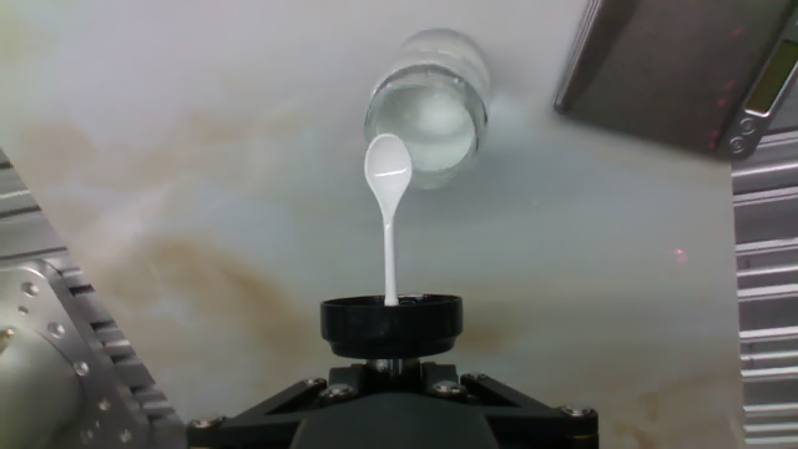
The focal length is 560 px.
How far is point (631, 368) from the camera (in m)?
0.456
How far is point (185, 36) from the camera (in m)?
0.374
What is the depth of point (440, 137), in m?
0.283
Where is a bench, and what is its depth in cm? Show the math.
Pixel: (225, 162)
Endpoints: (52, 224), (732, 224)
Span in pixels = 732 - 52 = 680 px
Physical span: about 51.8 cm
Distance = focal length * physical span / span in pixels = 560 * 51.8 / 680 = 42.7 cm
